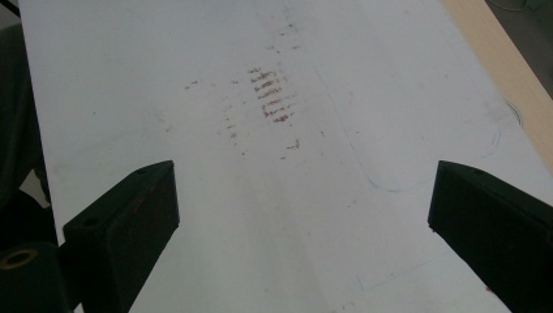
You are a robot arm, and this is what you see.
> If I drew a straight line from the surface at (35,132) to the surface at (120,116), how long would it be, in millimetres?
238
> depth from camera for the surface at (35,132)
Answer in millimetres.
428
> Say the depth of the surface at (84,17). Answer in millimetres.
331
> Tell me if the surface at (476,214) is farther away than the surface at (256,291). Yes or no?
No
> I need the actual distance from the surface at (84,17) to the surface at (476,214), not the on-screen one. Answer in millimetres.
418
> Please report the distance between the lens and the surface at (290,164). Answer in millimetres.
298
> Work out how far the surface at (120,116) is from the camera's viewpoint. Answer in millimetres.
300
